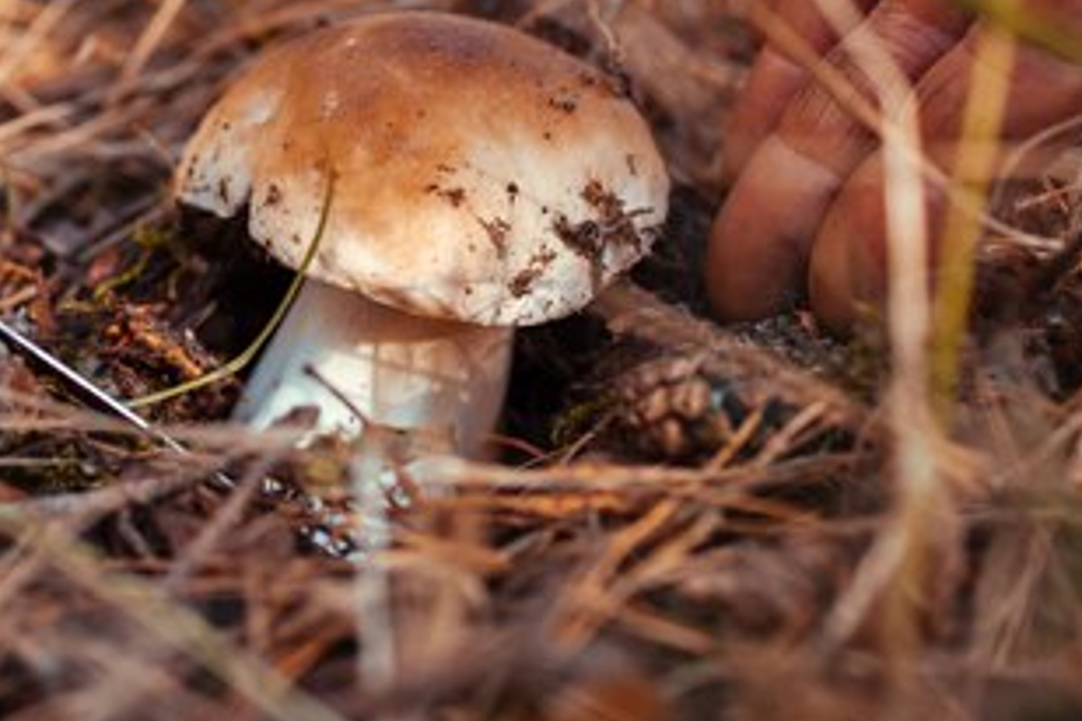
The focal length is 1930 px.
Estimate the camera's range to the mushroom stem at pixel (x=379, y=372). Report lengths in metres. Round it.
approximately 0.23 metres
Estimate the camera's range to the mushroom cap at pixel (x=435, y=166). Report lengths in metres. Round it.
approximately 0.20 metres
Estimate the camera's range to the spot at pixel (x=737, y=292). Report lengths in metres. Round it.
approximately 0.22 metres
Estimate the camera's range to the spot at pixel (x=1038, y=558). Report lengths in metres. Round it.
approximately 0.17 metres
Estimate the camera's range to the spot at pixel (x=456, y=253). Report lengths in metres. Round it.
approximately 0.20 metres
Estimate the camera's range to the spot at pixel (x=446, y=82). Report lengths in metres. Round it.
approximately 0.21 metres
